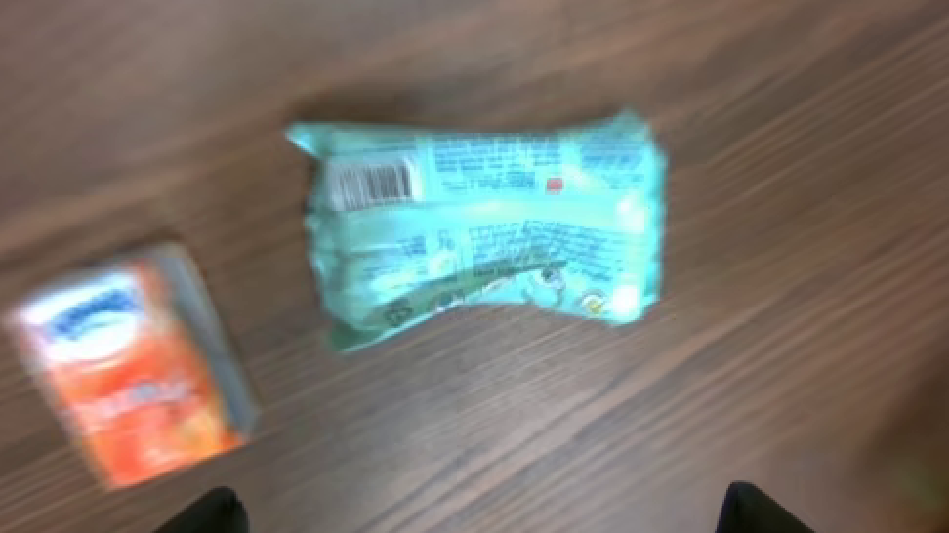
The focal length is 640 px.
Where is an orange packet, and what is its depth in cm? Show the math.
Location: (116, 332)
Edges: (90, 271), (175, 468)
Size in the image = √((175 - 90)² + (468 - 271)²) = 215 px
Physical size ≈ 7.4 cm
Depth = focal length · physical size / size in the image = 640 · 7.4 / 215 = 22.0 cm
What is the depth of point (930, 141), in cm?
26.0
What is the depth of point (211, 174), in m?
0.22
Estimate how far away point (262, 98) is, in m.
0.21
